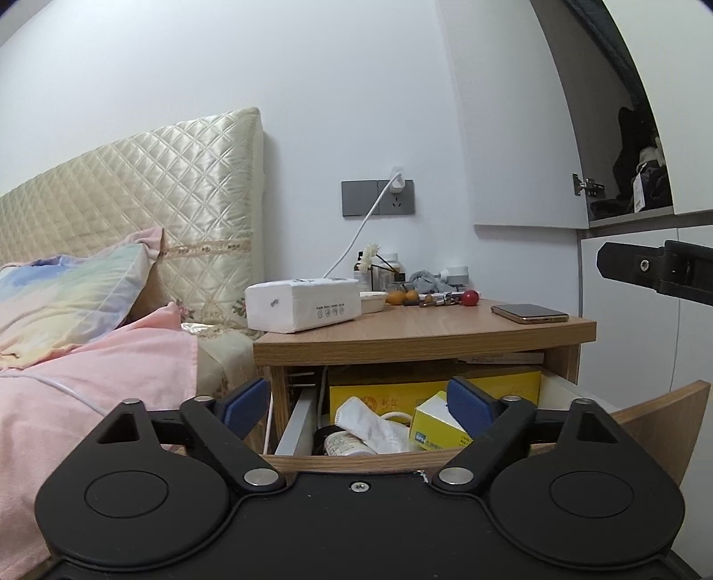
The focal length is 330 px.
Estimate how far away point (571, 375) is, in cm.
35.4
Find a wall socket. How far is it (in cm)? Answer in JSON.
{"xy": [397, 196], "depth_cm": 74.8}
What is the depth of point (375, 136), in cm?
73.6
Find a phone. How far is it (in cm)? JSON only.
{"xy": [530, 313], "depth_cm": 36.8}
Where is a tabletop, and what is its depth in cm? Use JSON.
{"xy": [424, 330], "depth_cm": 35.5}
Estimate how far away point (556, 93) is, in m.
0.695
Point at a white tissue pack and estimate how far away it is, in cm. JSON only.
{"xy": [303, 306], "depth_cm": 36.6}
